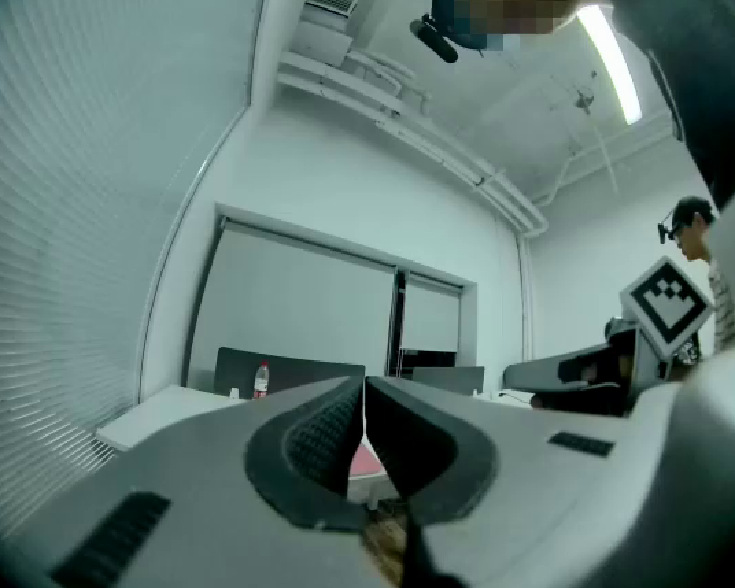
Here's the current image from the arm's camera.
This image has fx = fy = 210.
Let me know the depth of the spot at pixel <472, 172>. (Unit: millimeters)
I'd estimate 1707 mm.
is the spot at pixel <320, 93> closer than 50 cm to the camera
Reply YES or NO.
NO
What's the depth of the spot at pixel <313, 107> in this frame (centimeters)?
Its depth is about 137.7 cm.
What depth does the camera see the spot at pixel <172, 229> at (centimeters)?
Close to 69.2 cm.
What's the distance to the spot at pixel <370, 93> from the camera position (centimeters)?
About 116.2 cm.
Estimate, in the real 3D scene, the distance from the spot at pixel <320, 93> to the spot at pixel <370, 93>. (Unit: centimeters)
They're about 39.1 cm apart.
